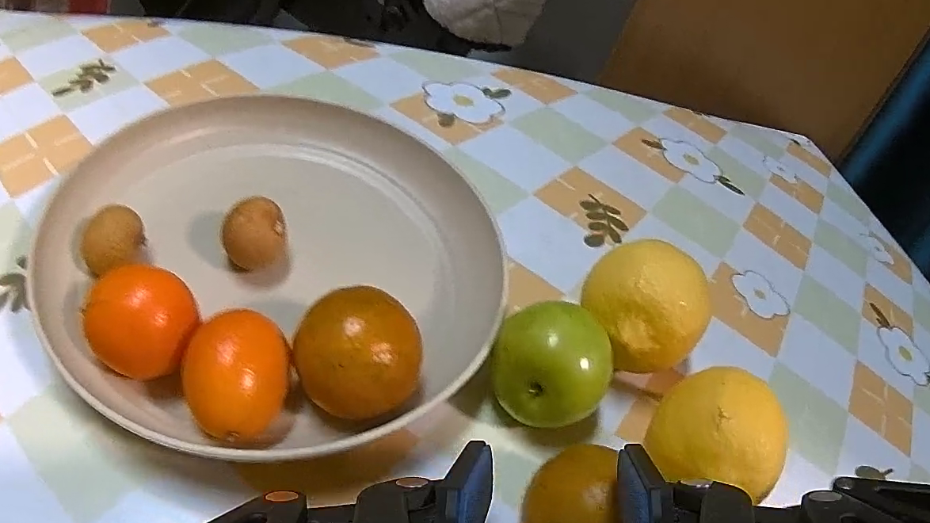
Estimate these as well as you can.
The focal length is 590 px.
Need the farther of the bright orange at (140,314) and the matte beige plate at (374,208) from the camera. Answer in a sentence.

Of the pair the bright orange at (140,314) and the matte beige plate at (374,208), the one farther out is the matte beige plate.

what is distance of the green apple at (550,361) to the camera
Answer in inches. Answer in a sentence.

The green apple at (550,361) lies at roughly 8.0 in from the camera.

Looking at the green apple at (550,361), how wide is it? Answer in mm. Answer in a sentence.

The green apple at (550,361) has a width of 43 mm.

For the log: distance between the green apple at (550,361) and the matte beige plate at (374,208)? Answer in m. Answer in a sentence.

In the real scene, the green apple at (550,361) and the matte beige plate at (374,208) are separated by 0.122 m, point to point.

